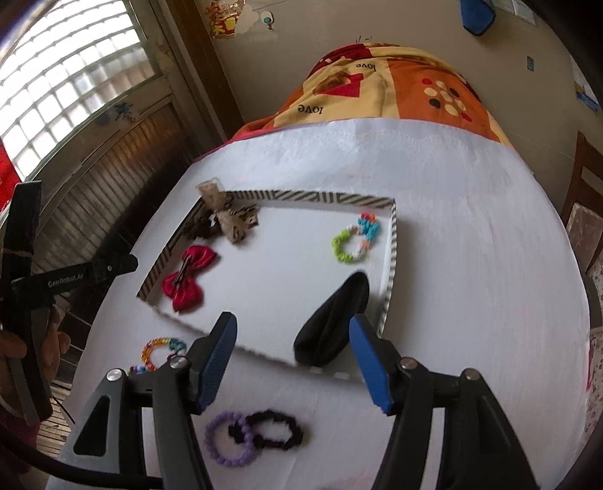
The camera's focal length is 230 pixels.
- the spot at pixel (199, 81) depth from viewpoint: 549 millimetres
- the spot at pixel (403, 169) vs the spot at pixel (298, 64) closest: The spot at pixel (403, 169)
- the spot at pixel (184, 225) depth value: 364 millimetres
- the spot at pixel (344, 328) range from camera: 192 millimetres
- the spot at pixel (258, 178) depth value: 412 millimetres
- the spot at pixel (415, 108) depth value: 333 millimetres
- dist the spot at pixel (415, 108) to the spot at pixel (258, 178): 345 millimetres
- the spot at pixel (184, 225) to the spot at pixel (403, 169) dist: 378 millimetres
